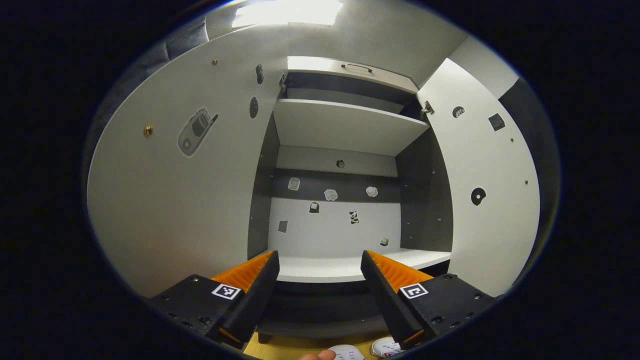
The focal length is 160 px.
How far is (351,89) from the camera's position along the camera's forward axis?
469 mm

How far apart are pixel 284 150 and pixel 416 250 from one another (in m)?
0.612

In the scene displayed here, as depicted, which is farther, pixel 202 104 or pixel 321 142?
pixel 321 142

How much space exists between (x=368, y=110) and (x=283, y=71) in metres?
0.276

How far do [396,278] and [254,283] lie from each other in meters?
0.102

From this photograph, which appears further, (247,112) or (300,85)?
(300,85)

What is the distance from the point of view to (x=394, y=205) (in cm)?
55.7

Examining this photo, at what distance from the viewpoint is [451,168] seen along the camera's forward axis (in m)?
0.307

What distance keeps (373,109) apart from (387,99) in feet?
0.629

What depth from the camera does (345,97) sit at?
20.02 inches

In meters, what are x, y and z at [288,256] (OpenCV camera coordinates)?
(-0.099, 0.268, 0.458)

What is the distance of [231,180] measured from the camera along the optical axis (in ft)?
0.585

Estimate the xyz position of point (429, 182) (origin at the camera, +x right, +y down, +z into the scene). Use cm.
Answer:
(33.3, 0.0, 40.4)

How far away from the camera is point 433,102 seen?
13.46 inches

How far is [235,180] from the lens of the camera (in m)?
0.190

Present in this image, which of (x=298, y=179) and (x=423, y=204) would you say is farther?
(x=298, y=179)

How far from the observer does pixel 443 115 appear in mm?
314
